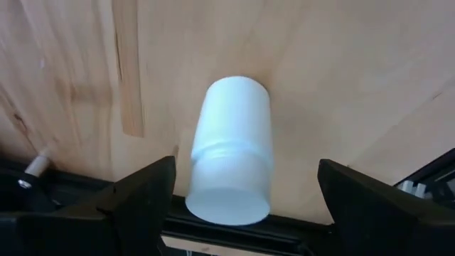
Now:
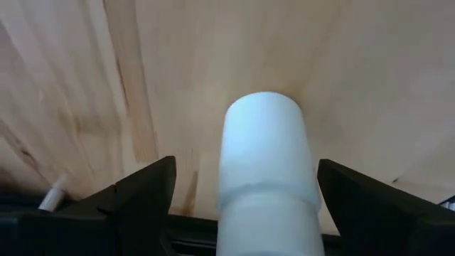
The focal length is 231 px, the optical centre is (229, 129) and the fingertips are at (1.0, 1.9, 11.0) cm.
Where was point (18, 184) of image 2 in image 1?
[5, 148]
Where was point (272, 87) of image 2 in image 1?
[247, 73]
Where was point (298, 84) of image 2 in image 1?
[268, 70]
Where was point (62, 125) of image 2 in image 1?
[57, 94]
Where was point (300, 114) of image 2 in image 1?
[267, 98]
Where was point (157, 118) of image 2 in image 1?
[146, 93]
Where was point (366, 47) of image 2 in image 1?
[323, 46]
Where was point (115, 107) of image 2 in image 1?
[109, 80]
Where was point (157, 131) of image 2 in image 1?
[145, 104]
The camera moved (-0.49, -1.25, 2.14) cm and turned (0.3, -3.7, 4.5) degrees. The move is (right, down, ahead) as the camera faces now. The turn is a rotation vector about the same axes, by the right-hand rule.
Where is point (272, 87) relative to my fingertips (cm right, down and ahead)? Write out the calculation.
In image 1: (247, 73)
Lens distortion: small
Corrected for the turn = (247, 73) rotated by (-0.3, 3.7, -4.5) degrees = (258, 72)
Parallax in y = 72 - 87 = -15 px
Pixels from centre = 72 - 129 = -57 px
Depth = (focal length × move down - pixels from centre × move ahead) / parallax = (231 × (-1.25) - (-57) × 2.14) / (-15) = (-288.75 - (-121.98)) / (-15) = -166.77 / (-15) = 11.1 cm
Right of the camera = (x - centre x) × depth / focal length = (272 - 229) × 11.1 / 231 = 2.1 cm
Down from the camera = (y - centre y) × depth / focal length = (87 - 129) × 11.1 / 231 = -2.0 cm
From the fingertips = (right, down, depth) - fingertips = (2.1, -2.0, 11.1) - (1.0, 1.9, 11.0) = (1.1, -3.9, 0.1) cm
Between the fingers? no
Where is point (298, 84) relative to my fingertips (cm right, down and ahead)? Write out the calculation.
In image 1: (268, 70)
Lens distortion: small
Corrected for the turn = (268, 70) rotated by (-0.3, 3.7, -4.5) degrees = (279, 67)
Parallax in x = 279 - 298 = -19 px
Pixels from centre = 279 - 229 = 50 px
Depth = (focal length × move right - pixels from centre × move ahead) / parallax = (231 × (-0.49) - 50 × 2.14) / (-19) = (-113.19 - 107) / (-19) = -220.19 / (-19) = 11.6 cm
Right of the camera = (x - centre x) × depth / focal length = (298 - 229) × 11.6 / 231 = 3.5 cm
Down from the camera = (y - centre y) × depth / focal length = (84 - 129) × 11.6 / 231 = -2.3 cm
From the fingertips = (right, down, depth) - fingertips = (3.5, -2.3, 11.6) - (1.0, 1.9, 11.0) = (2.5, -4.2, 0.6) cm
Between the fingers? no
